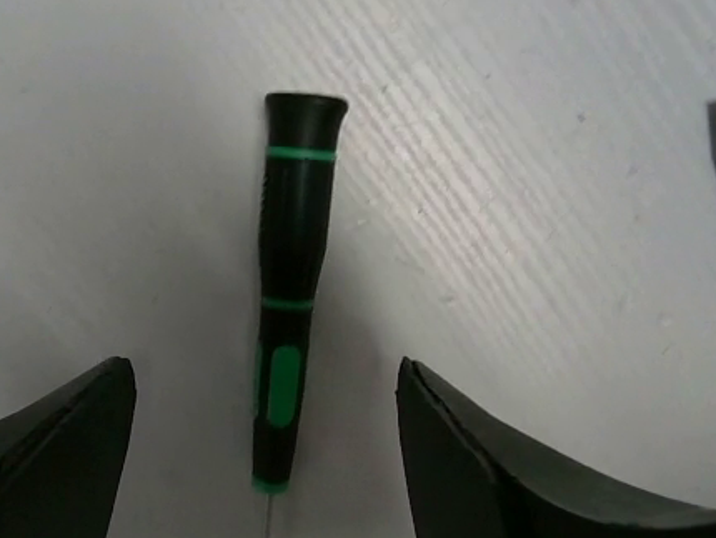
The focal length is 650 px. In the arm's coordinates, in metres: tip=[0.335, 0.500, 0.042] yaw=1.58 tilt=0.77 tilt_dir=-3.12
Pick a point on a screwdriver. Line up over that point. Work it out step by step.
Screwdriver: pixel (303, 122)
Spot straight below the gripper: (266, 368)
Error right in the image ~ 0.009 m
Error up in the image ~ 0.057 m
Image right, in the arm's axes = (cos(yaw), sin(yaw)) = (cos(1.58), sin(1.58)) = (-0.009, 1.000)
Image up, in the arm's axes = (-sin(yaw), cos(yaw)) = (-1.000, -0.009)
Move = error right * image right + error up * image up = 0.009 * (-0.009, 1.000) + 0.057 * (-1.000, -0.009) = (-0.057, 0.008) m
Goal = tip + move = (0.335, 0.500) + (-0.057, 0.008) = (0.278, 0.508) m
Distance to move = sqrt((-0.057)**2 + 0.008**2) = 0.058 m
Already lined up (within 0.02 m)? 0.058 >= 0.02, so no
